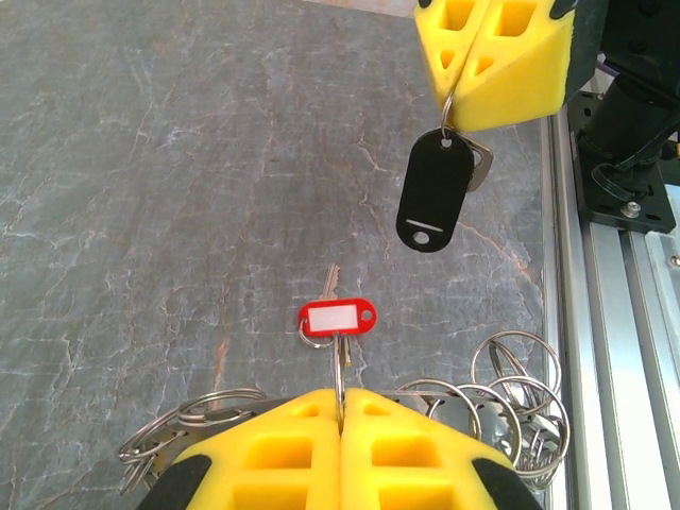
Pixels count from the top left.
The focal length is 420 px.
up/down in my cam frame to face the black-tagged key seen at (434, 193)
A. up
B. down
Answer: A.
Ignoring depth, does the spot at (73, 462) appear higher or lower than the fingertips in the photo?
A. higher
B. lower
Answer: B.
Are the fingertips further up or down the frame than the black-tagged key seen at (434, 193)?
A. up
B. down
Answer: B.
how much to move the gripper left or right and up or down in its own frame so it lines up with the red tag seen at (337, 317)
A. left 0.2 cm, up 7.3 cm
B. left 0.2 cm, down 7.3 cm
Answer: B.
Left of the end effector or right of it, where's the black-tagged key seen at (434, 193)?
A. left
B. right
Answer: B.
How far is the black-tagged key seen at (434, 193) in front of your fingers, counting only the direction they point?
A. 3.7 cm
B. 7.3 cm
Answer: B.
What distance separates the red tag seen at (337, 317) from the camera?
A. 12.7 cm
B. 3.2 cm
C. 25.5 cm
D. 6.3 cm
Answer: C.
